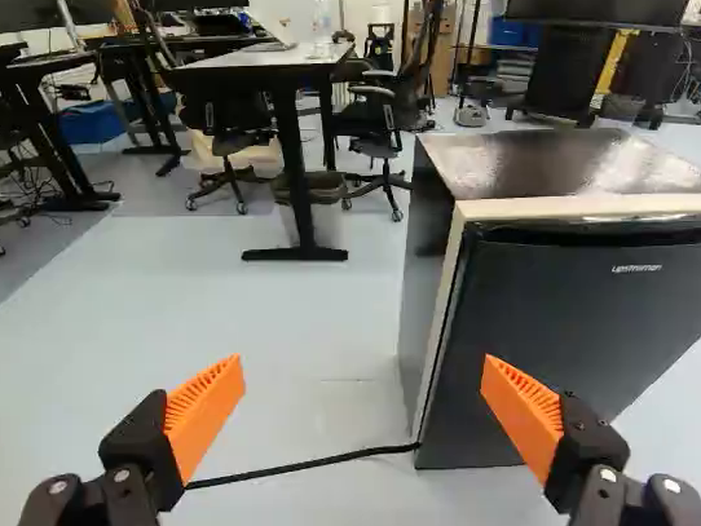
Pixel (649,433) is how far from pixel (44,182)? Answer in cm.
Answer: About 392.4 cm, straight-line.
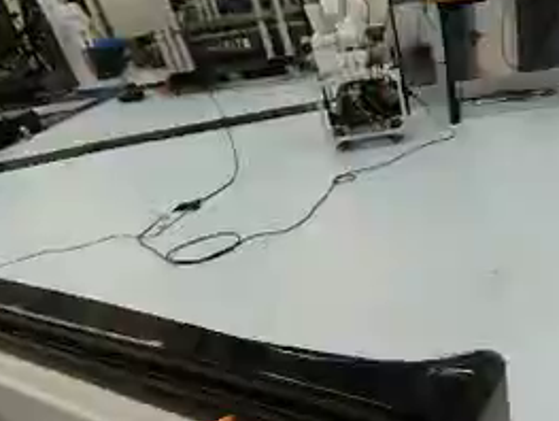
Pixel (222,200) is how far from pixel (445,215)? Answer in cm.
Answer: About 132.6 cm, straight-line.
